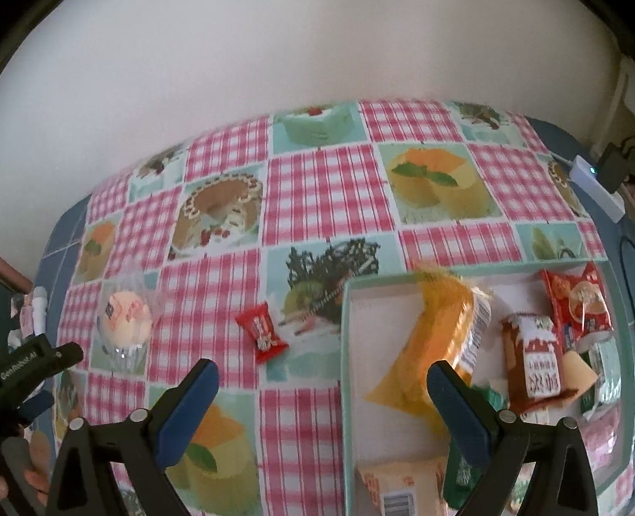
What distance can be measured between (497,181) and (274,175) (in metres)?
0.254

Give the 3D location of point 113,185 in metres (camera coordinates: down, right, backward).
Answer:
(-0.140, -0.358, -0.335)

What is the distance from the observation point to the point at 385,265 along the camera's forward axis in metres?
0.204

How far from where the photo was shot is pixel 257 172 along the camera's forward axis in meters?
0.282

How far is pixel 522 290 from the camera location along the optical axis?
0.548 feet

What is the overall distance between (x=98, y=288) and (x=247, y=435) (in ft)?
0.927

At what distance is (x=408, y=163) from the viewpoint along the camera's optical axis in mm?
255

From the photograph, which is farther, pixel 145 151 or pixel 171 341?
pixel 145 151

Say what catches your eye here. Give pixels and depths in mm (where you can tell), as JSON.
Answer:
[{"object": "tray", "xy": [344, 351], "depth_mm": 150}, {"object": "red packet", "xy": [579, 304]}, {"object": "orange packet", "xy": [437, 339], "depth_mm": 127}, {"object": "brown-and-white packet", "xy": [534, 363], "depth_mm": 112}]

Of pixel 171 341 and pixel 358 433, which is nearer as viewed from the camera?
pixel 358 433

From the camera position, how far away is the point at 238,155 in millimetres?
300

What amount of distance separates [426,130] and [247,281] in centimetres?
27.2

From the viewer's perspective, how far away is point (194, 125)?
1.122 feet

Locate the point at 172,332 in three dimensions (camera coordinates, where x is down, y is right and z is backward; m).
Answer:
(0.066, -0.136, -0.205)

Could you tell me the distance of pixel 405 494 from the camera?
93mm

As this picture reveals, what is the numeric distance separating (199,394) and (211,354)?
0.402 ft

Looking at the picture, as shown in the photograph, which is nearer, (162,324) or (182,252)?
(162,324)

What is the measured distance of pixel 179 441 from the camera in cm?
5.8
